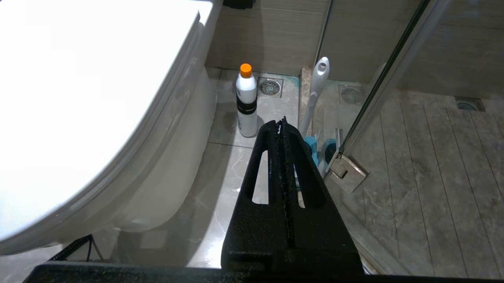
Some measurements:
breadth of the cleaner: 0.059 m
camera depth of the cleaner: 0.745 m
